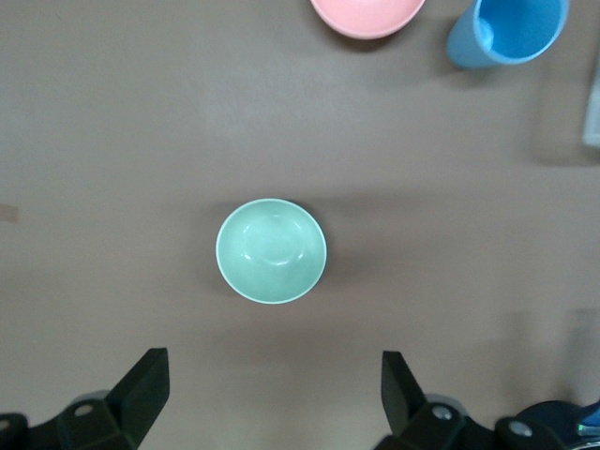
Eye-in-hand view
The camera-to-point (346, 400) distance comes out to 556 mm.
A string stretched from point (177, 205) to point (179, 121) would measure 109 mm.
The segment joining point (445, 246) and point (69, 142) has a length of 516 mm.
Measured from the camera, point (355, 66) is 442 mm away.
